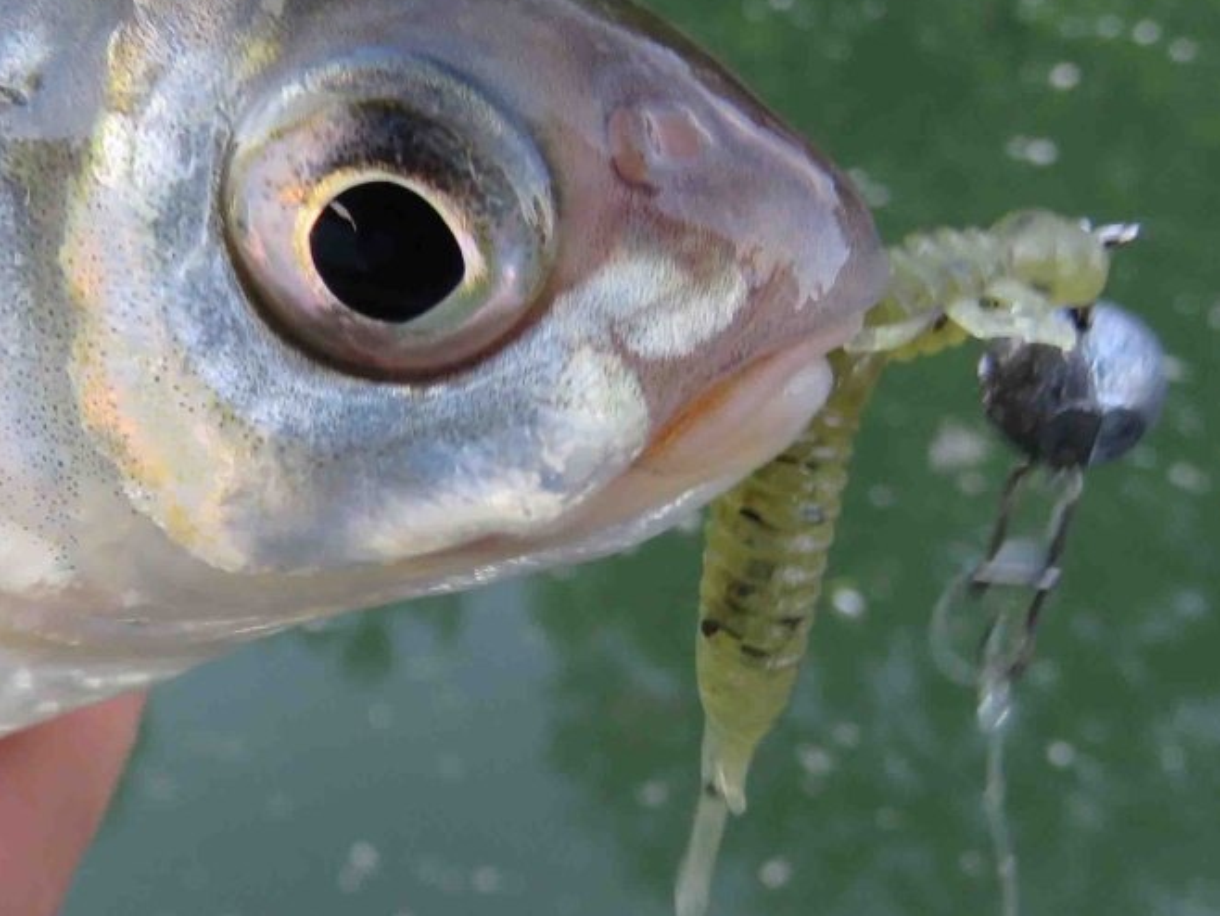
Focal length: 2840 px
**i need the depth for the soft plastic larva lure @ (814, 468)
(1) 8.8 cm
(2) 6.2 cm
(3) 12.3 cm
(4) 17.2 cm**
3

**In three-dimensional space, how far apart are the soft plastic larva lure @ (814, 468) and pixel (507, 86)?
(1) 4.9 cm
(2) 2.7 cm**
2

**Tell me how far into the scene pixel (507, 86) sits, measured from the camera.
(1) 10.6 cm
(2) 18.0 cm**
1

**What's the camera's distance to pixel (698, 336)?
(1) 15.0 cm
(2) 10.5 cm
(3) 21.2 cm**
2

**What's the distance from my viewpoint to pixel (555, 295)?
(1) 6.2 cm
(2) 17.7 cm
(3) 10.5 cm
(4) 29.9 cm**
3

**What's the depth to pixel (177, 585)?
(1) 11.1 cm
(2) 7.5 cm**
1

